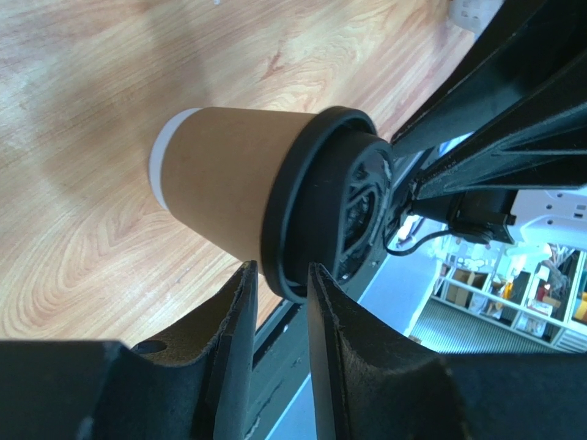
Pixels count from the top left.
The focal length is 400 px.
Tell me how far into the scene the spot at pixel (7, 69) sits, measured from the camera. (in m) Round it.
0.14 metres
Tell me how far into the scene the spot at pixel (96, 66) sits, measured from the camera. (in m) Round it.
0.16 metres
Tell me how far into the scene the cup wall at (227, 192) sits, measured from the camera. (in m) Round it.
0.16 metres
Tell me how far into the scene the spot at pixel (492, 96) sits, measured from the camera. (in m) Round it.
0.18 metres
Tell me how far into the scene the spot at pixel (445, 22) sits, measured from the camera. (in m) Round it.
0.50 metres
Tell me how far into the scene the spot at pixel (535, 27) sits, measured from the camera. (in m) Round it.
0.16 metres
